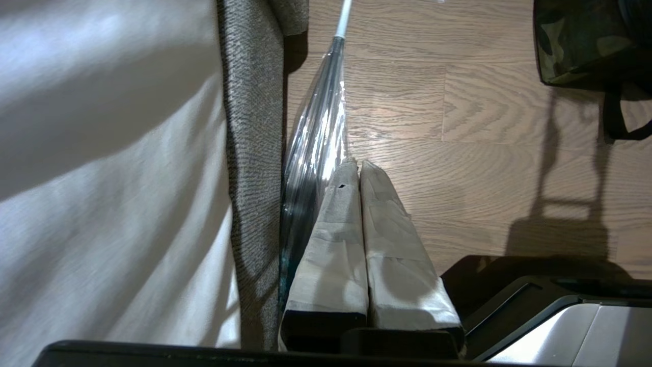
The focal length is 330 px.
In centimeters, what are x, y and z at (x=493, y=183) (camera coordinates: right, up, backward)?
(28.2, 1.2, -56.0)

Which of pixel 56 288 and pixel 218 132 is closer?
pixel 56 288

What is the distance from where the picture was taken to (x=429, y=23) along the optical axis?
545mm

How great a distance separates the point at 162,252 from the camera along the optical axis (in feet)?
0.480

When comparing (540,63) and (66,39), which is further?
(540,63)

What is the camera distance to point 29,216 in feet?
0.292

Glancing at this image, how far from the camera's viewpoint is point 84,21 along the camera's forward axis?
0.104 m

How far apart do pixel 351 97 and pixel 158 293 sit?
1.547 ft

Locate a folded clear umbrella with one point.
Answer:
[316,132]

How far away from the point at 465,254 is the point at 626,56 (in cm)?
34.6

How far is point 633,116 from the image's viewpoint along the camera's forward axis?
1.778ft

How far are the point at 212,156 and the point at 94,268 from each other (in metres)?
0.104

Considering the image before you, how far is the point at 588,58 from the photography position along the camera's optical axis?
1.480 feet

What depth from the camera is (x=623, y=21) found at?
0.392m

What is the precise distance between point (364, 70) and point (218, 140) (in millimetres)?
400

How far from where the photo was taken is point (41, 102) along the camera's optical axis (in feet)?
0.297

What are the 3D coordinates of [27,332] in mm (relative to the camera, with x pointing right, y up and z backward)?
(-80, -38, -89)

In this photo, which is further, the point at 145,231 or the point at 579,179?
the point at 579,179
